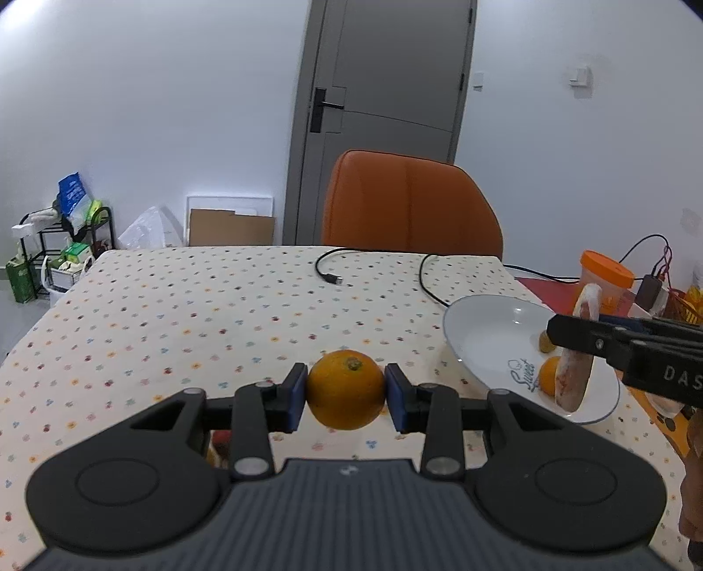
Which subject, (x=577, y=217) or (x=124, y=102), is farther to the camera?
(x=124, y=102)

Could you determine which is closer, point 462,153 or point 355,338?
point 355,338

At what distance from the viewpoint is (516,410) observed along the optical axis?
0.09 meters

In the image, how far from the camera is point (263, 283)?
39.7cm

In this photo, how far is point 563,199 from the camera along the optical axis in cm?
93.5

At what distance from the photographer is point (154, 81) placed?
1.16 metres

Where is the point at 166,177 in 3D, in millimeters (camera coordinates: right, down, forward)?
(-945, -601, 1419)

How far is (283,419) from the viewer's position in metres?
0.10

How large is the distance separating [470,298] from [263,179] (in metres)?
1.46

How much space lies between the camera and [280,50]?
123.6 cm

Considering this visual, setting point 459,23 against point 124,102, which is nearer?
point 124,102

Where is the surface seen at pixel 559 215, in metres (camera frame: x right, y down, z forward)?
(0.742, -0.278, 0.966)

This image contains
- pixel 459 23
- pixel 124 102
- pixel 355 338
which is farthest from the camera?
pixel 459 23

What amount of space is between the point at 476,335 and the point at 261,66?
1577 millimetres

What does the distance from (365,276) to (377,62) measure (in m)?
1.45

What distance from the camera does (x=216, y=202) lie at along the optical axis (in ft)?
5.02

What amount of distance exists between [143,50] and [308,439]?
1865mm

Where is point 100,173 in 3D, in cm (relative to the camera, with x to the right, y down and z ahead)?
(-134.5, -65.2, 129.9)

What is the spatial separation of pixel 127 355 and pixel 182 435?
244 mm

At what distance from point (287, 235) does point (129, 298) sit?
1418 mm

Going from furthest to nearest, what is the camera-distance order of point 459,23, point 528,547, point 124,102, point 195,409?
point 459,23 > point 124,102 > point 195,409 > point 528,547

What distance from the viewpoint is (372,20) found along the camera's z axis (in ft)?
3.99

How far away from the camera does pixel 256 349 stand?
290 mm
